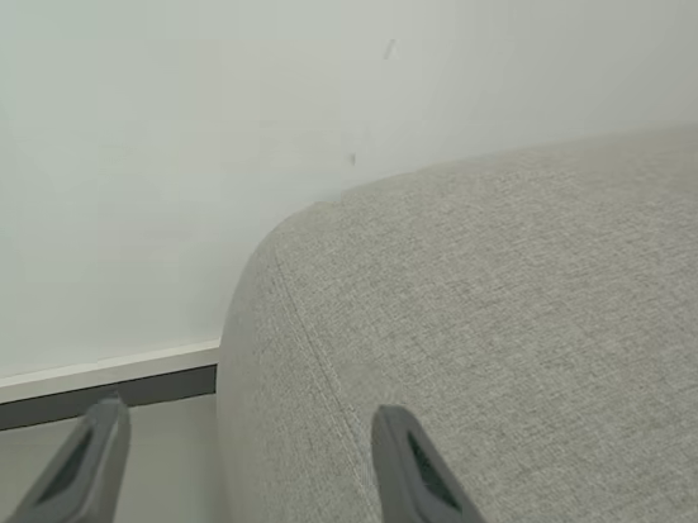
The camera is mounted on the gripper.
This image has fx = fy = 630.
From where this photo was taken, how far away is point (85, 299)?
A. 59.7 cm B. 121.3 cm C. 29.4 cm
A. 59.7 cm
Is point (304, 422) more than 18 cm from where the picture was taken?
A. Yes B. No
A. Yes
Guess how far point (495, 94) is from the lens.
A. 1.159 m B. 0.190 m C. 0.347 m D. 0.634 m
D. 0.634 m
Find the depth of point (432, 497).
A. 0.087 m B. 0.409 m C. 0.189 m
A. 0.087 m
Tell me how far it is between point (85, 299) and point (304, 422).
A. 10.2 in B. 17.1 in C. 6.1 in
B. 17.1 in
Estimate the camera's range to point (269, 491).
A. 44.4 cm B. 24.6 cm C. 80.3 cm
B. 24.6 cm
